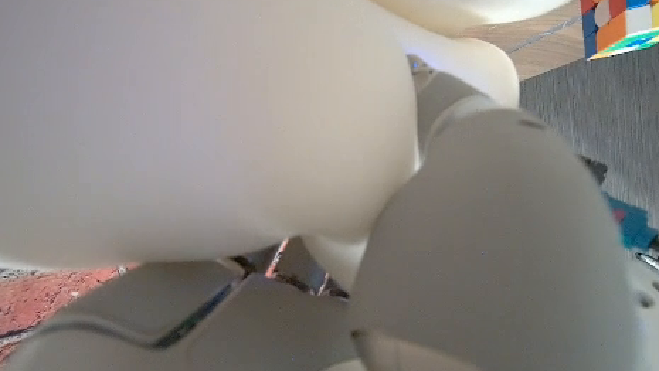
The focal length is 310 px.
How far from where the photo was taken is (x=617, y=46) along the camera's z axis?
0.245 m

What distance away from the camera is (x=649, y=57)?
4.487 ft

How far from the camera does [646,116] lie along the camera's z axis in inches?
52.36

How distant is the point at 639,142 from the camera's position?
131.9 cm

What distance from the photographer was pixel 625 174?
131.1 centimetres

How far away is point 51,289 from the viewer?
0.428 m

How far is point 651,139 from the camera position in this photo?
1311 millimetres

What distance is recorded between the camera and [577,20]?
1.126 ft
